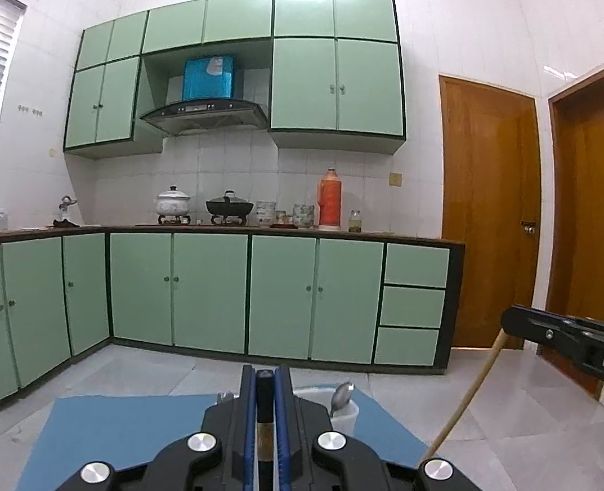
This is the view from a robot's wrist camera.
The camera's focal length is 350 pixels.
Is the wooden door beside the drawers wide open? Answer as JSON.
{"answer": "no"}
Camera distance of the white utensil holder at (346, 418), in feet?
1
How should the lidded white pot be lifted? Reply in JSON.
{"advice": "Keep it level and hold it by its side handles so the lid doesn't slide off."}
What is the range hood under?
The range hood is under a bright blue box-like object.
